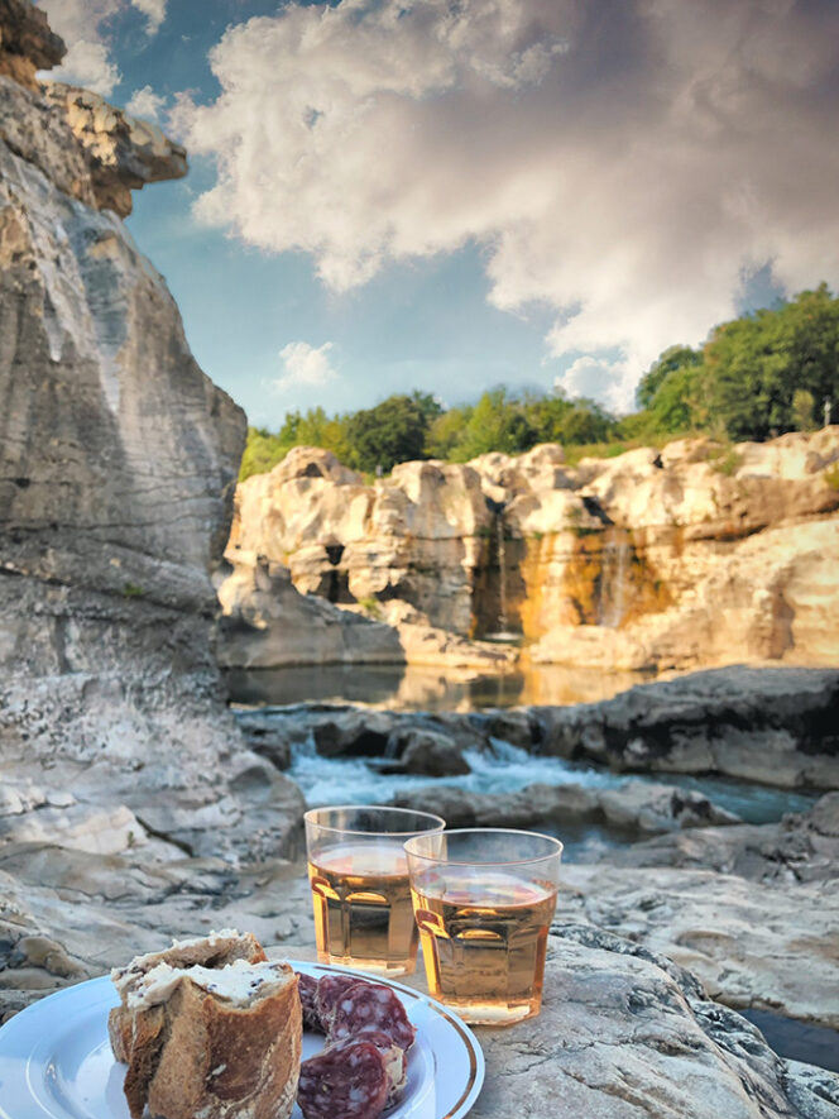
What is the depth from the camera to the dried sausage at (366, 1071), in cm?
39.0
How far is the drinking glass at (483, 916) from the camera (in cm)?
49.4
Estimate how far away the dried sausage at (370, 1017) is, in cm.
42.2
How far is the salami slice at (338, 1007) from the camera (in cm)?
44.5
